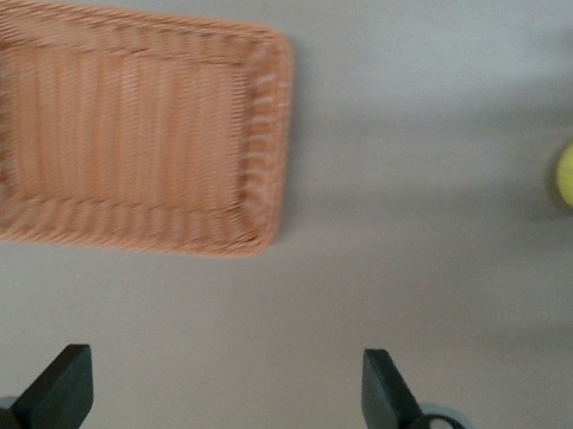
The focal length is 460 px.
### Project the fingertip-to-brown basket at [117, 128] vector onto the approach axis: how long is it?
approx. 37.6 cm

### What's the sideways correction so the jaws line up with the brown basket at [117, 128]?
15.1 cm to the left

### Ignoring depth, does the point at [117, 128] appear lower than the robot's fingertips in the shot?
no

